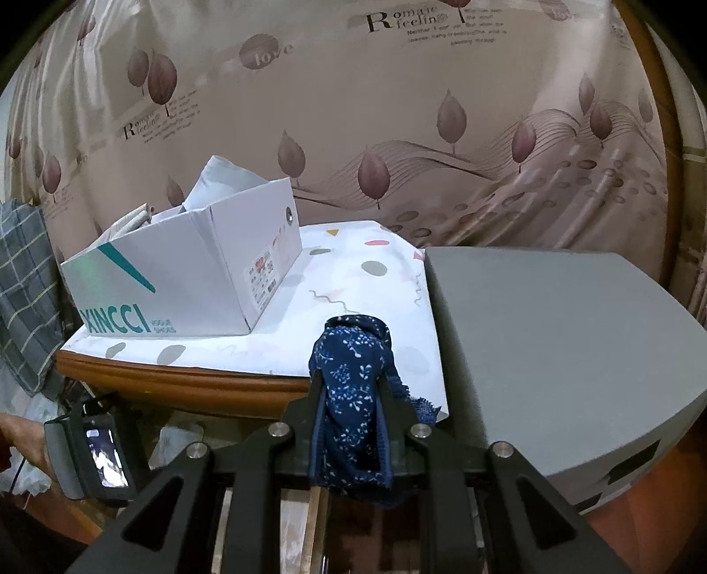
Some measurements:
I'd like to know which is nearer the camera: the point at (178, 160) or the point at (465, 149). The point at (465, 149).
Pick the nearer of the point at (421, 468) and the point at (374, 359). The point at (421, 468).
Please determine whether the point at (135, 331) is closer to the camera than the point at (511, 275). Yes.
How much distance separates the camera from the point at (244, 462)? ~6 cm.
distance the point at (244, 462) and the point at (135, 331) ~28 cm.
